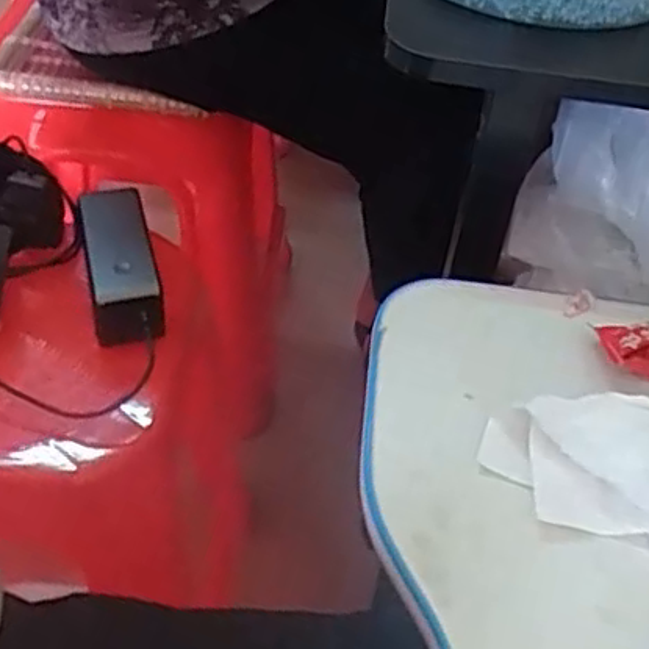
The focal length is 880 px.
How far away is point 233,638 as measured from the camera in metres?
0.459

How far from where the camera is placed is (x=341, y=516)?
122.3 cm

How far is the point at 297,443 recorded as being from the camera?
1.255 meters

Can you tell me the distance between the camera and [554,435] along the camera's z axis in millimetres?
408

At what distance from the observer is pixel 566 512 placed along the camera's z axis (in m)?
0.395

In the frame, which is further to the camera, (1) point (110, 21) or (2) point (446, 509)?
(1) point (110, 21)

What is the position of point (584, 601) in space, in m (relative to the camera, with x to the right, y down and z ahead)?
(0.103, 0.109, 0.363)

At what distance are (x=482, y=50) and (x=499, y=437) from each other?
21.8 centimetres

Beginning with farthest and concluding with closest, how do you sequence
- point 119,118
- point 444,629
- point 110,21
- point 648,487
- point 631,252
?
point 119,118, point 110,21, point 631,252, point 648,487, point 444,629

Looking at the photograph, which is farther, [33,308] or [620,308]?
[33,308]

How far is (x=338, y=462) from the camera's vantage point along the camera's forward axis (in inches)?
48.81

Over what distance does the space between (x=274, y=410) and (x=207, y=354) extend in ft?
1.429

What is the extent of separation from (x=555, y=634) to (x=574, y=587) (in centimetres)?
2.2

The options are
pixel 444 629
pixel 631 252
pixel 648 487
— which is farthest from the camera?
pixel 631 252

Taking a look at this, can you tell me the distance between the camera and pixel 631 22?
20.32 inches

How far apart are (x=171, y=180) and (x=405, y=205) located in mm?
274

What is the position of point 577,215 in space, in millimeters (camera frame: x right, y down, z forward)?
(160, -69, 547)

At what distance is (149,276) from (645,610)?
0.430 meters

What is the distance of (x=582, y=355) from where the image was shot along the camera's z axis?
468 millimetres

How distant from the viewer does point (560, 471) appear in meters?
0.402

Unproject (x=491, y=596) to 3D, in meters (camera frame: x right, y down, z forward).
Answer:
(0.066, 0.106, 0.363)

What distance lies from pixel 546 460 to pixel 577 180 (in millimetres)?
215

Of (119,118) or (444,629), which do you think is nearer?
(444,629)
